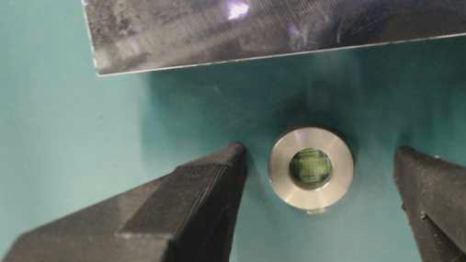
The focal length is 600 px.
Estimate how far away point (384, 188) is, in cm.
17.1
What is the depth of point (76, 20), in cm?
15.9
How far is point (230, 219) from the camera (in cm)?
13.5
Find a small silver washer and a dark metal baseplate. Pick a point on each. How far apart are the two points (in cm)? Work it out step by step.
Small silver washer: at (312, 168), depth ≈ 16.8 cm
Dark metal baseplate: at (276, 12), depth ≈ 13.4 cm
Difference across the image ≈ 3.8 cm
Depth difference = 16.8 - 13.4 = 3.4 cm
Distance = √(difference across the image² + depth difference²) = √(3.8² + 3.4²) = 5.1 cm
